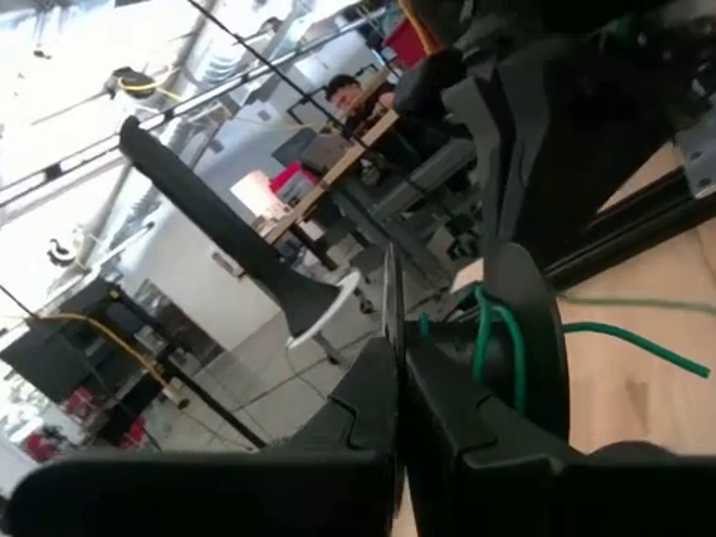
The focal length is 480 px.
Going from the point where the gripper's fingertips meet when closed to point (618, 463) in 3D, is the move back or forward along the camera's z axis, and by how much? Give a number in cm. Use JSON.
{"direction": "back", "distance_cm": 7.5}

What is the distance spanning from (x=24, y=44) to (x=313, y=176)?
1.868 meters

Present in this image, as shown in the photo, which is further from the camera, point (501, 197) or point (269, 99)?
point (269, 99)

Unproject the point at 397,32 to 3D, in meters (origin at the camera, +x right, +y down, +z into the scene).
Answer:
(0.145, -0.874, 1.786)

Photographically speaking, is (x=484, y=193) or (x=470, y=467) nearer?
(x=470, y=467)

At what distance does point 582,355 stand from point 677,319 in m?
0.071

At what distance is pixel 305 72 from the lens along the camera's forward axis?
16.830 feet

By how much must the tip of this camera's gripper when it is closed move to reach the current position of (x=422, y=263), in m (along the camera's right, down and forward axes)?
(0.326, -0.047, 2.412)

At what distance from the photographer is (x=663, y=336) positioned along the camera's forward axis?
32.4cm

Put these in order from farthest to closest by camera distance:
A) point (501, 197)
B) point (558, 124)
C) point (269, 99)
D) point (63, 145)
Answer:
point (269, 99)
point (63, 145)
point (501, 197)
point (558, 124)

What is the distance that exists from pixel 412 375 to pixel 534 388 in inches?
1.68

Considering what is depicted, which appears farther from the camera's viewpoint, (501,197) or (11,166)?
(11,166)

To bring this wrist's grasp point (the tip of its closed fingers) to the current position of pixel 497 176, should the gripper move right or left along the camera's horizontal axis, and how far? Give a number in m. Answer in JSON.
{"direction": "right", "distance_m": 0.039}

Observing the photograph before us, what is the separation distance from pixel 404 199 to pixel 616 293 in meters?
1.961

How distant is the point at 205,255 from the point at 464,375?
5436 millimetres

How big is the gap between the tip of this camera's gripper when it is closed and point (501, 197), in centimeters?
8.4

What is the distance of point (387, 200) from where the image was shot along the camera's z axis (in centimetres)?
236.1

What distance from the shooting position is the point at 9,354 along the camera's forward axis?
211.2 centimetres

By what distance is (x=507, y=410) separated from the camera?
2.70 inches

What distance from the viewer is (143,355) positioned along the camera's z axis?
7.732 ft

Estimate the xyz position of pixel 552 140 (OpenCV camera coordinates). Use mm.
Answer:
(59, -39, 147)

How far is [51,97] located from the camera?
3503 mm

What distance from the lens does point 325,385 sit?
307.0cm

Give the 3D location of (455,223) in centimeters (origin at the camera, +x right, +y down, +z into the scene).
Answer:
(59.1, -27.6, 294.4)

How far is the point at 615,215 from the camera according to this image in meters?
0.454

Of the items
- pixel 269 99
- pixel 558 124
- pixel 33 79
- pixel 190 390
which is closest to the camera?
pixel 558 124

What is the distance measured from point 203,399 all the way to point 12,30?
7.429ft
